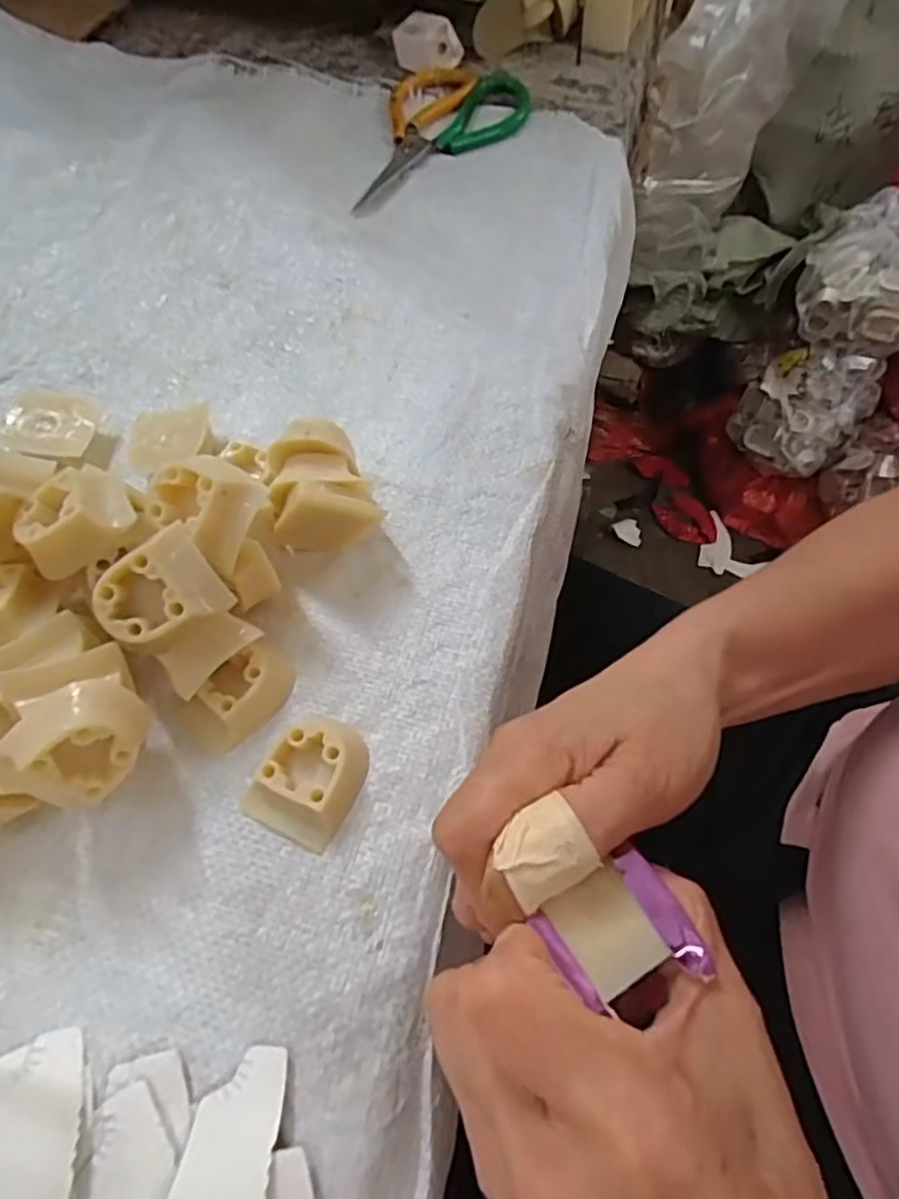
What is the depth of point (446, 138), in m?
0.481
